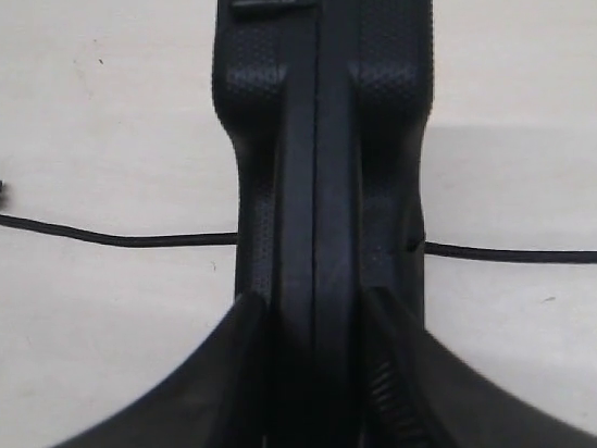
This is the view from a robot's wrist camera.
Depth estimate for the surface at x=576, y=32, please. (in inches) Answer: Its depth is about 13.4 in.
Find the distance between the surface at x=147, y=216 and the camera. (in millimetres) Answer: 374 mm or so.
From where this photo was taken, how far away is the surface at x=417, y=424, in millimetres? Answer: 72 mm, roughly.
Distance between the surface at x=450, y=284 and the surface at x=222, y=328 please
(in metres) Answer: That's roughly 0.248 m.
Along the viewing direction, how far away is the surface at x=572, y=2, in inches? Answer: The depth is 13.6 in.
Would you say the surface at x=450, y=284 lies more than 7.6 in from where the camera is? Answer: yes
